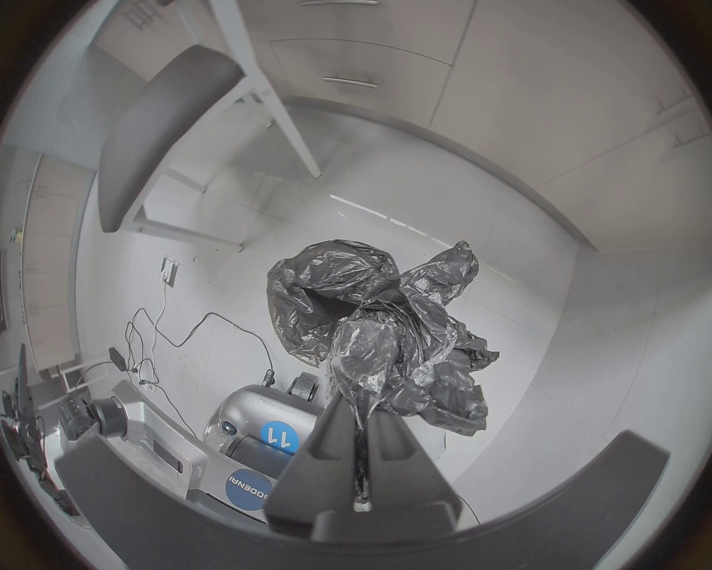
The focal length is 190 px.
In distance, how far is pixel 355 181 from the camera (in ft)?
1.885

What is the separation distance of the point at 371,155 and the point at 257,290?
59.3 centimetres

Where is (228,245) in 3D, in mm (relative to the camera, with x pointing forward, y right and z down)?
(539, -406, -128)

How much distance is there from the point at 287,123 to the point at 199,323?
76.9cm

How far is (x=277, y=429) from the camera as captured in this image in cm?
37.3

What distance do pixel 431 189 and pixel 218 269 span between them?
79.8cm

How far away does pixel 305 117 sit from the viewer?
1.867 feet

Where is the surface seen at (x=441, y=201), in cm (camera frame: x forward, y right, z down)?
(56.1, 27.6, -26.9)

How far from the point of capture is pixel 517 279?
0.557 metres

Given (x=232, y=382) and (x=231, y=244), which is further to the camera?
(x=232, y=382)

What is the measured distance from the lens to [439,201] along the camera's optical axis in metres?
0.561

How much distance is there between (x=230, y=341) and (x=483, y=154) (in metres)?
1.053

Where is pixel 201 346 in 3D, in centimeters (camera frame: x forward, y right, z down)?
(64.9, -64.3, 25.5)

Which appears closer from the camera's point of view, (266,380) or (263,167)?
(266,380)

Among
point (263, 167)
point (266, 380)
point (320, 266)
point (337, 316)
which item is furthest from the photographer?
point (263, 167)

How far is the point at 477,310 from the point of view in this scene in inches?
22.56

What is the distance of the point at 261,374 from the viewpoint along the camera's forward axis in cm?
63.2

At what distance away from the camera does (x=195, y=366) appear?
66.0 cm

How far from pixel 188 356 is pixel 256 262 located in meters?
0.571

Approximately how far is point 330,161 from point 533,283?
843mm

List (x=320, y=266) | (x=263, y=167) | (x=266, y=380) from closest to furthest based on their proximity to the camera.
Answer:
(x=320, y=266) < (x=266, y=380) < (x=263, y=167)

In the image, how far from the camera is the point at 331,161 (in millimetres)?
575
